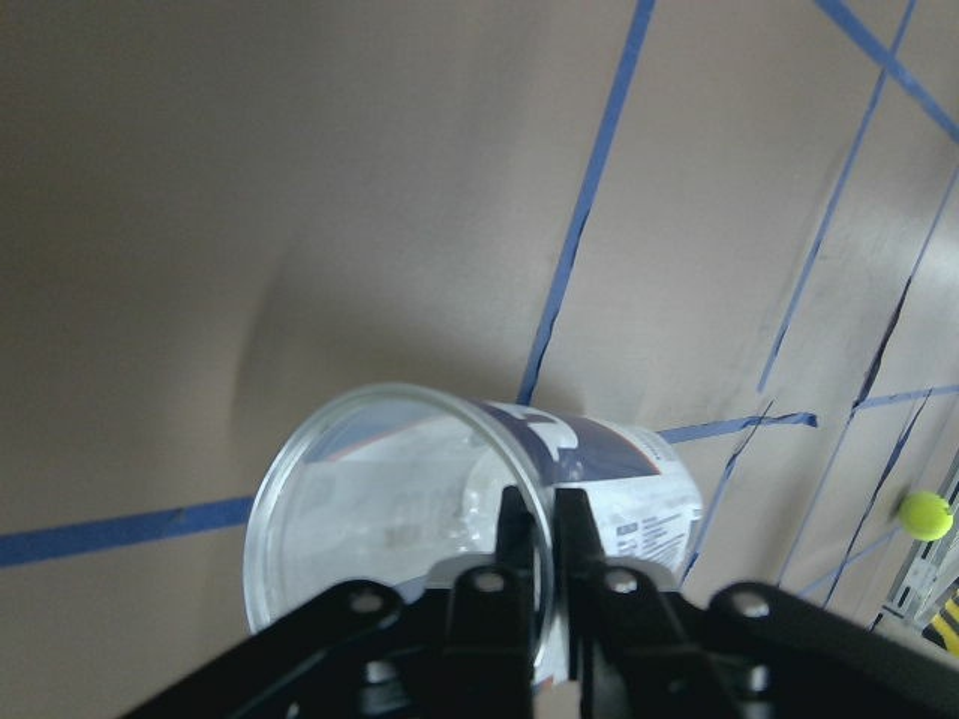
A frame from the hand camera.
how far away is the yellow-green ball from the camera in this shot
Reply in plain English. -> The scene depth at the yellow-green ball is 103.2cm.
